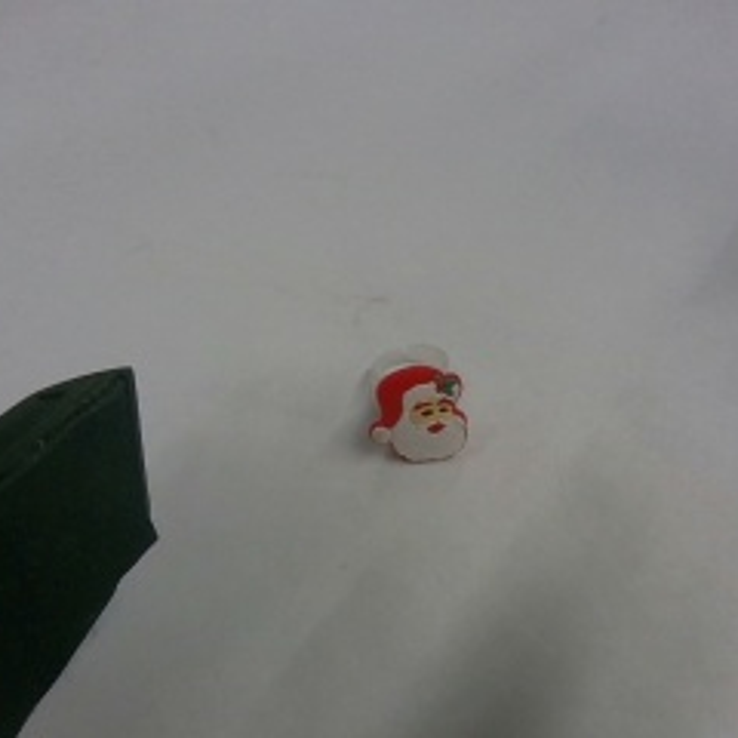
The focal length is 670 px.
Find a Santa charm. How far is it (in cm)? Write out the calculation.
Position in the image: (419, 425)
Edge pixels: (376, 402), (456, 402)
Span in the image = 456 - 376 = 80 px
Actual span ≈ 1.8 cm
Depth = focal length × actual span / span in the image = 670 × 1.8 / 80 = 15.1 cm
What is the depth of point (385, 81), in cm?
27.9
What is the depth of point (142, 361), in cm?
17.5
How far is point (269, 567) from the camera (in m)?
0.14
